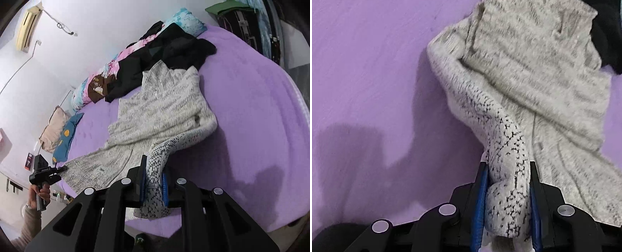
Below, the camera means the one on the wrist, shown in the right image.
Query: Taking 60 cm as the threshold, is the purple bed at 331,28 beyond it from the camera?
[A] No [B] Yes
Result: A
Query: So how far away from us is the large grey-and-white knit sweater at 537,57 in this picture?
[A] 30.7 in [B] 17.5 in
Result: B
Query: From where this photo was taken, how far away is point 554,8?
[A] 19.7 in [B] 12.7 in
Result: A
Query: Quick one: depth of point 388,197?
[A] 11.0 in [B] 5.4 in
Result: A
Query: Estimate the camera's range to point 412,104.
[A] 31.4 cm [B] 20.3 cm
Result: A
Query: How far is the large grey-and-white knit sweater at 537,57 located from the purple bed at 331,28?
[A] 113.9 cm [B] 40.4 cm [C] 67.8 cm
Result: B
